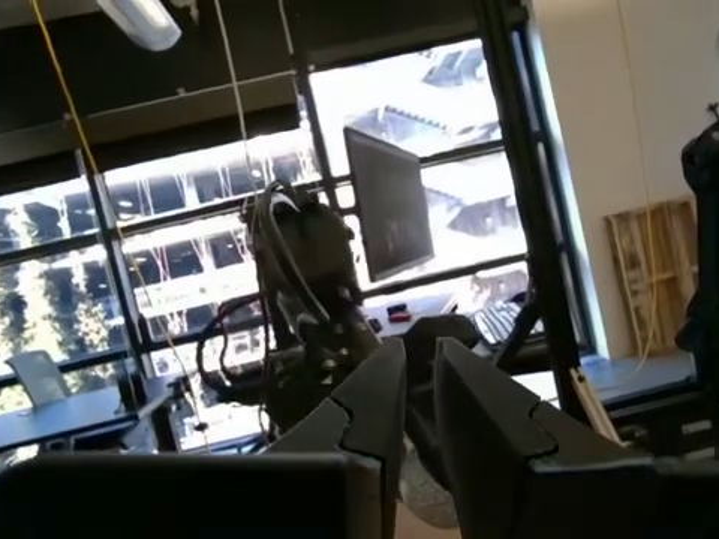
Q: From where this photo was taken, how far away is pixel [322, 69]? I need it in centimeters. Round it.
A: 337 centimeters
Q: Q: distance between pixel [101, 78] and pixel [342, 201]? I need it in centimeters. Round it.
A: 175 centimeters
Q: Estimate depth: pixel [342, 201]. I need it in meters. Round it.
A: 3.44 meters
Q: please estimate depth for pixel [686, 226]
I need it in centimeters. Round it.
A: 344 centimeters
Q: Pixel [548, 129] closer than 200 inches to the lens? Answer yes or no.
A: Yes
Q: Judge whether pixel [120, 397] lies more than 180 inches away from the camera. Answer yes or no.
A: No
